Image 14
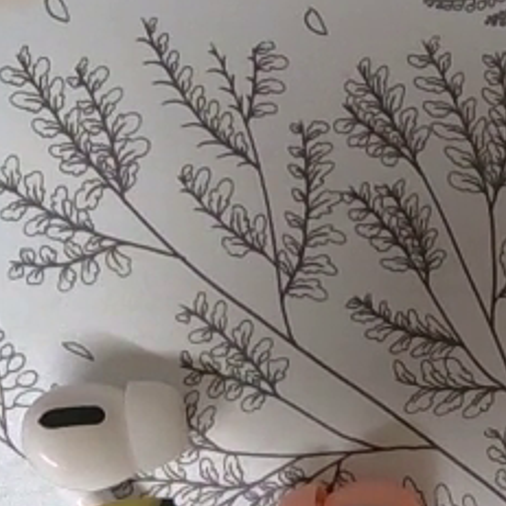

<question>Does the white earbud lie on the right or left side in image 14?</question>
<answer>left</answer>
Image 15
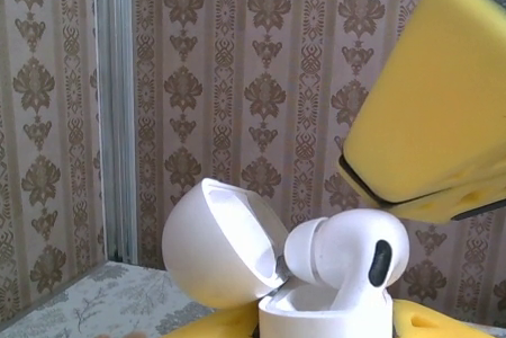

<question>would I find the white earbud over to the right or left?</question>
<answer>right</answer>
